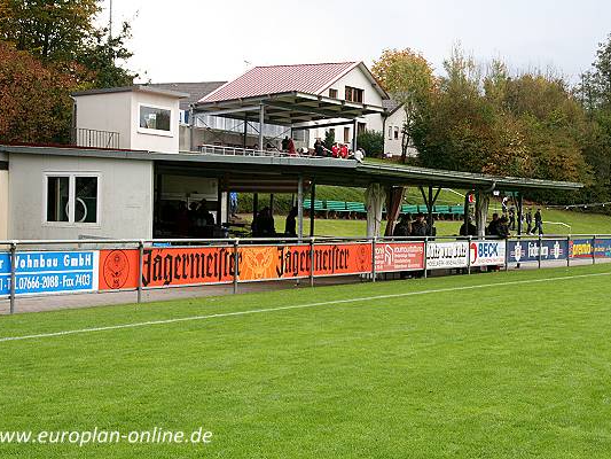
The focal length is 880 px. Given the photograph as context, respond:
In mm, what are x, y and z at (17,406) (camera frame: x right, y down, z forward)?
(-2419, 1489, 7404)

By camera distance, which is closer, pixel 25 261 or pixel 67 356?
pixel 67 356

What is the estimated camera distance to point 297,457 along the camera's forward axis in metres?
6.10

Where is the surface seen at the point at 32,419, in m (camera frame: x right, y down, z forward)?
(-2.16, 1.50, 6.98)

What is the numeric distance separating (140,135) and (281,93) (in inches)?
202

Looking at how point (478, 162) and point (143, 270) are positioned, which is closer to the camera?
point (143, 270)

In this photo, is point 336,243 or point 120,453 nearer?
point 120,453

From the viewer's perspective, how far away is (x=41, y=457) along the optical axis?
19.7 feet

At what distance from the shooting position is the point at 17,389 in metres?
8.11

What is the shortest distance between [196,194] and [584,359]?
2163cm

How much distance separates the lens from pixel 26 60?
39716 millimetres

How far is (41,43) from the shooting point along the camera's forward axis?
47.7 metres

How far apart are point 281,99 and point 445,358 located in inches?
810

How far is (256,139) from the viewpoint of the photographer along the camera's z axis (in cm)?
3833

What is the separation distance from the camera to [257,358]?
10028 mm

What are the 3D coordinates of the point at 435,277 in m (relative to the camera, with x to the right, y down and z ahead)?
(3.77, 1.38, 25.52)

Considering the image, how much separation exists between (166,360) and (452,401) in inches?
134

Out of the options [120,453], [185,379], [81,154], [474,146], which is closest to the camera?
[120,453]

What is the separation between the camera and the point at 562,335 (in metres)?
12.4

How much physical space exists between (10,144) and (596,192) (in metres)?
58.6

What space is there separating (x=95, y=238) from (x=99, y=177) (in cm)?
151

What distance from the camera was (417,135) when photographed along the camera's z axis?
71061mm

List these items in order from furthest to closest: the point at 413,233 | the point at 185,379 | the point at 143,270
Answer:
the point at 413,233, the point at 143,270, the point at 185,379
